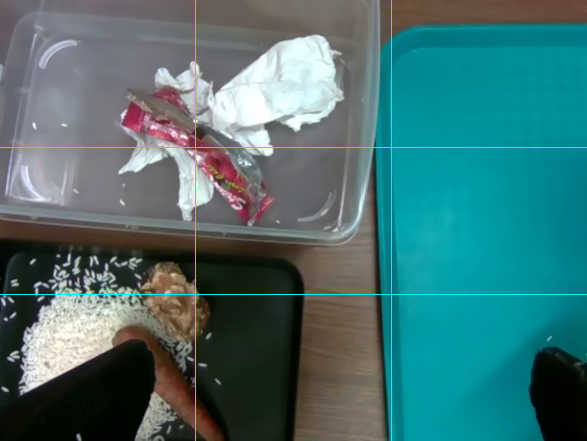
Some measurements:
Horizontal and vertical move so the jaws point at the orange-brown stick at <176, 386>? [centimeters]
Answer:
I'd say 13.3 centimetres left and 18.5 centimetres down.
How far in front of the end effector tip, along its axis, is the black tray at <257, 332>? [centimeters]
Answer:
19.3 centimetres from the fingertips.
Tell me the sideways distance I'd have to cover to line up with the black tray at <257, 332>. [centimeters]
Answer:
7.4 centimetres left, roughly.
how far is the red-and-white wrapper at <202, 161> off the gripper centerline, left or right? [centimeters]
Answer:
11.7 centimetres left to line up with the red-and-white wrapper at <202, 161>.
